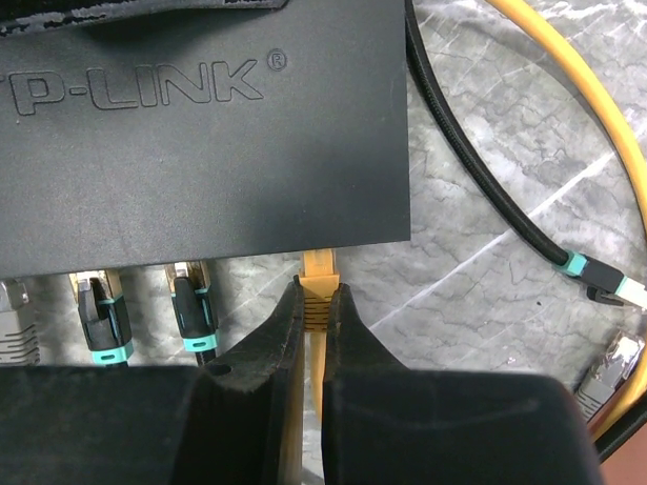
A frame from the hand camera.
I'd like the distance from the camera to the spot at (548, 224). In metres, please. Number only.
0.157
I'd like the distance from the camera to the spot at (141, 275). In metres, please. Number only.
0.148
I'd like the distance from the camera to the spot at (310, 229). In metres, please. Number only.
0.124
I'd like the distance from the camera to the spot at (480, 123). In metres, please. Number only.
0.145
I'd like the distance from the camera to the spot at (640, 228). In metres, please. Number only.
0.161
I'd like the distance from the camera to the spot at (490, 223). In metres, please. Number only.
0.155
